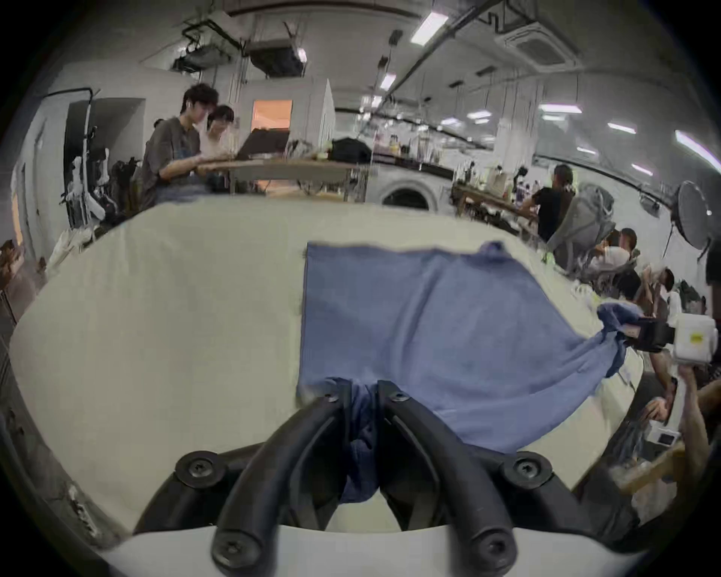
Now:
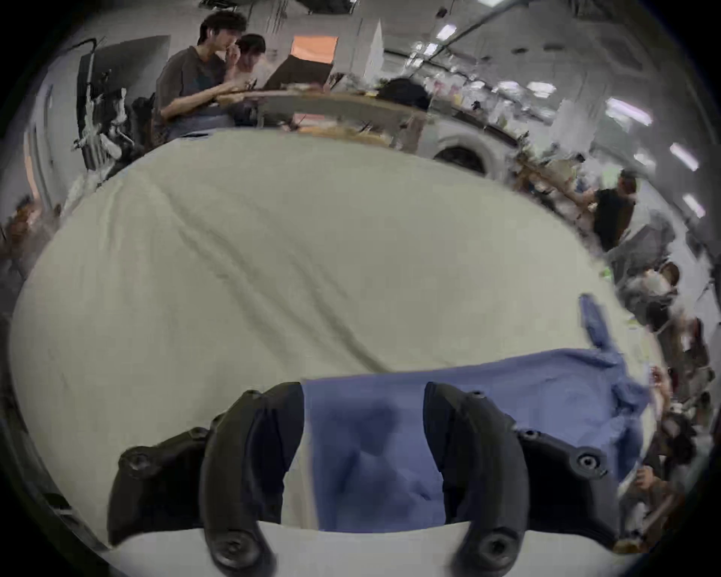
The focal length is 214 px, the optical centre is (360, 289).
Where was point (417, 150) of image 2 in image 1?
[366, 200]
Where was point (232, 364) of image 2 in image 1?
[242, 306]
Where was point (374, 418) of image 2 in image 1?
[323, 321]
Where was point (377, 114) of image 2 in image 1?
[329, 173]
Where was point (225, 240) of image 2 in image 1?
[232, 258]
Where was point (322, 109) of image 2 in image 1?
[283, 174]
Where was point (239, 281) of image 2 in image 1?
[244, 274]
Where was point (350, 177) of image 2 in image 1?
[308, 223]
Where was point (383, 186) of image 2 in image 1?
[332, 226]
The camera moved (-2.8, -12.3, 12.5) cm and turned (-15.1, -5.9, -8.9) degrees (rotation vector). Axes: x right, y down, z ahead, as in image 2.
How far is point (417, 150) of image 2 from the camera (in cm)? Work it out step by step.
Same point in image 1: (366, 200)
Lens distortion: too large to triangulate
Depth ≈ 96.9 cm
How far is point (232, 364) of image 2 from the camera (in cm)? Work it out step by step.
Same point in image 1: (242, 306)
Lens distortion: too large to triangulate
Depth ≈ 13.4 cm
